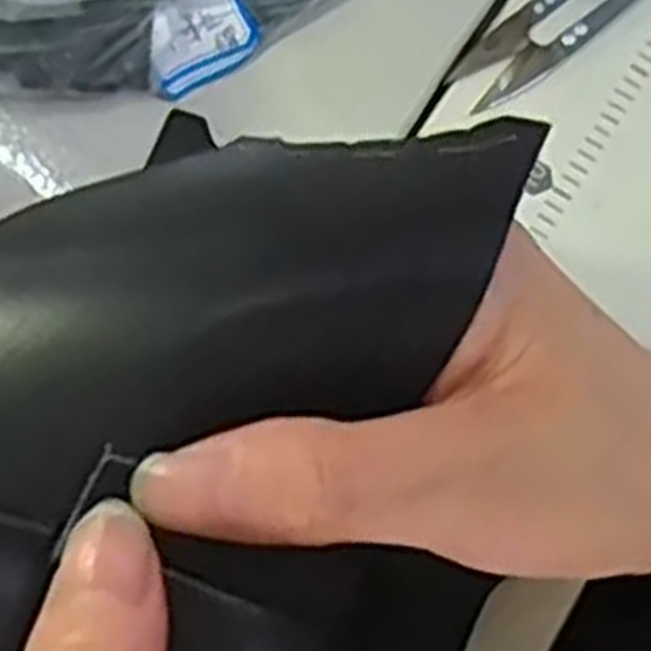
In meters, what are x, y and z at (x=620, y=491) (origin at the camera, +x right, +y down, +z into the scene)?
(0.055, 0.031, 0.222)

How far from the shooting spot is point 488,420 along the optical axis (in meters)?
0.210

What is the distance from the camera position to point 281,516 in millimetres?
202

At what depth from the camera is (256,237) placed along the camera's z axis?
22.2cm

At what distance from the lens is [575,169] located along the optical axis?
0.366 meters

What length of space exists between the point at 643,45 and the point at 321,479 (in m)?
0.232

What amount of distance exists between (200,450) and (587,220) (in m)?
0.194

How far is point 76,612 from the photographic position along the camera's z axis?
0.640 feet

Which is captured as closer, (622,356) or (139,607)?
(139,607)

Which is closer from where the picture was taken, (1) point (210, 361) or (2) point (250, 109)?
(1) point (210, 361)

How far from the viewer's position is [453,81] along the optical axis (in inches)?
14.74

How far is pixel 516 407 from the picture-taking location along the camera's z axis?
0.698ft

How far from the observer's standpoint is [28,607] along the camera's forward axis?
0.659ft

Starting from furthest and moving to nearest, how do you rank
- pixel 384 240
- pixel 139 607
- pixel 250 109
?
pixel 250 109 > pixel 384 240 > pixel 139 607

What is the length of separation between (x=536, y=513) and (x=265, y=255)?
0.068 m

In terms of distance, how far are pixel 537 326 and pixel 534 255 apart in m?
0.013

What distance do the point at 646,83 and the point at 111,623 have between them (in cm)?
25.4

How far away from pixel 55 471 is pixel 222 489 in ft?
0.089

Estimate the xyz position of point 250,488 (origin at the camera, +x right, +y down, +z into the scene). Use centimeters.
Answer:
(-1.2, 2.7, 20.2)

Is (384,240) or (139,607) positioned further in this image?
(384,240)

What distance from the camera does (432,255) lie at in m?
0.216

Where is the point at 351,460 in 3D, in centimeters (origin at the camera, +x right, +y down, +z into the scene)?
(0.4, 2.2, 20.2)

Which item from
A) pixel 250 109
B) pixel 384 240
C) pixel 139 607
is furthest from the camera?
pixel 250 109
